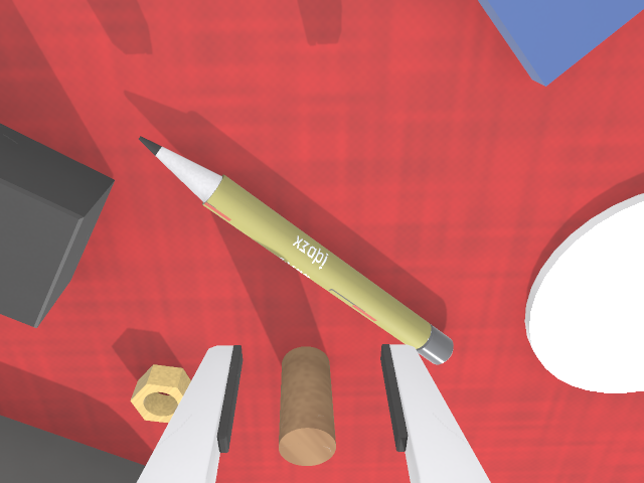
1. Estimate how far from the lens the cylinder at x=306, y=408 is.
The cylinder at x=306, y=408 sits about 158 mm away.
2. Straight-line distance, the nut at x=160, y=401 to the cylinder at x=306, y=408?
~66 mm
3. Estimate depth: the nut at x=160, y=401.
It's about 189 mm away.
